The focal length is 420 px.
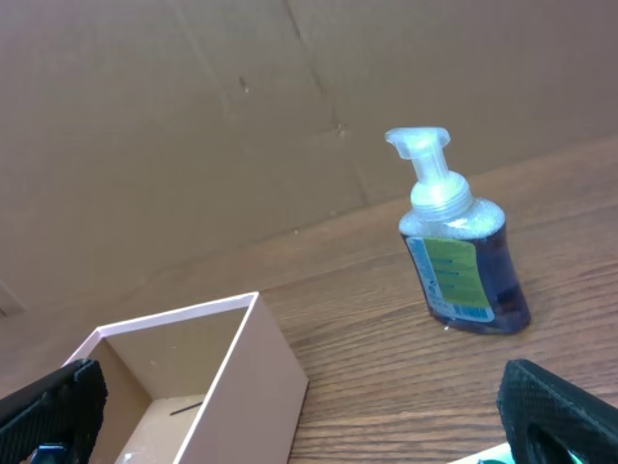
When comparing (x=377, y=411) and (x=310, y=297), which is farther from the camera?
(x=310, y=297)

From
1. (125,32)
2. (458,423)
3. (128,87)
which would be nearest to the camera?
(458,423)

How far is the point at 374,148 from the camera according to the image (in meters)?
0.595

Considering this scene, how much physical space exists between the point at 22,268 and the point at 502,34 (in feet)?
3.119

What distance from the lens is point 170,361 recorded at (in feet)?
1.292

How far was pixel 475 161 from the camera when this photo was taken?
57.8cm

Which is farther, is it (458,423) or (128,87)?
(128,87)

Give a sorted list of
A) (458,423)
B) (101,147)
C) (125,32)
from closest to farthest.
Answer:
1. (458,423)
2. (125,32)
3. (101,147)

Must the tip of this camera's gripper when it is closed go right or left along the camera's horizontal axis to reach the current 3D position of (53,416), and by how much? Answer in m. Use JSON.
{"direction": "left", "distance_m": 0.045}

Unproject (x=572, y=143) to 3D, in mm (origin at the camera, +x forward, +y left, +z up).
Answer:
(544, -339, 114)

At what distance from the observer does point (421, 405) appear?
303mm

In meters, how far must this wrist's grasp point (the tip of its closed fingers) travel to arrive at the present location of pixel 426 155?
0.229

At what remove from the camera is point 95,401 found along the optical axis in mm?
94

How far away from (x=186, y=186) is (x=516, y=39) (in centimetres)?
50.8

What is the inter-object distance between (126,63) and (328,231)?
0.384 metres

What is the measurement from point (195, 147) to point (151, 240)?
0.690 feet

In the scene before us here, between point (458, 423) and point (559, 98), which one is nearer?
point (458, 423)

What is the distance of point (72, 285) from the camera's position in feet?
2.773

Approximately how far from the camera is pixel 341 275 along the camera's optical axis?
1.641 feet

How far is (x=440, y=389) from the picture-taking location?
30.7 cm

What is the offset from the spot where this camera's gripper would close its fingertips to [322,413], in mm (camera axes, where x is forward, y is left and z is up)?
(239, -14, -110)

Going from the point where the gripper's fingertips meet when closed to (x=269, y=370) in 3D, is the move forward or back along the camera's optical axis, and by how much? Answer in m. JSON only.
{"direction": "forward", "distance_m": 0.226}

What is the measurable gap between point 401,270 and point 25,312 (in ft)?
2.846

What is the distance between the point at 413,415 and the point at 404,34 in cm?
43.7

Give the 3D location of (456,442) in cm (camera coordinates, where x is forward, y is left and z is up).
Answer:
(26.8, -9.4, -13.4)

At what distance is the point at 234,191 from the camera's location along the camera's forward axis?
26.31 inches

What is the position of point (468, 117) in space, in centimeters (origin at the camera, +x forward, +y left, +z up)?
(55.2, -20.9, 15.0)
